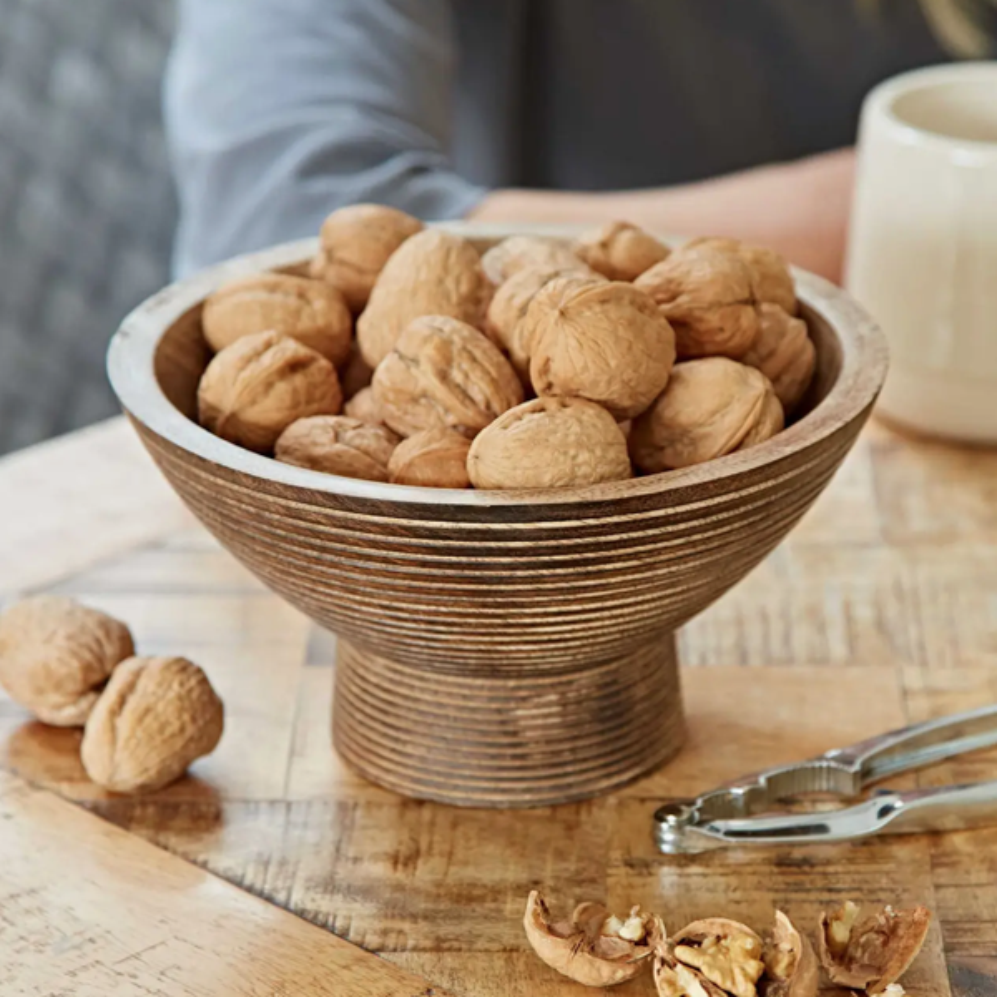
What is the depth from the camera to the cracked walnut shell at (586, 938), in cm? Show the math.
Edge pixels: (523, 917), (665, 939)
True size across the line of sight ≈ 3.9 cm
Size in the image = sqrt((665 - 523)^2 + (939 - 917)^2) = 144 px
Focal length ≈ 3020 px
Distance = focal length * true size / size in the image = 3020 * 3.9 / 144 = 81.8 cm
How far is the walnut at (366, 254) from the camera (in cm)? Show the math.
Edge pixels: (418, 219), (350, 310)
True size across the line of sight ≈ 3.5 cm
Size in the image = sqrt((418 - 350)^2 + (310 - 219)^2) = 114 px
Distance = focal length * true size / size in the image = 3020 * 3.5 / 114 = 92.7 cm
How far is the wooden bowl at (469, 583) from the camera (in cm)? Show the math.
Edge pixels: (107, 373), (886, 373)
True size across the line of sight ≈ 22.1 cm
Size in the image = 886 - 107 = 779 px
Distance = focal length * true size / size in the image = 3020 * 22.1 / 779 = 85.7 cm
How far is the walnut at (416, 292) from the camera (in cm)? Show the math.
Edge pixels: (356, 337), (489, 284)
True size across the line of sight ≈ 4.3 cm
Size in the image = sqrt((489 - 356)^2 + (337 - 284)^2) = 143 px
Distance = focal length * true size / size in the image = 3020 * 4.3 / 143 = 90.8 cm
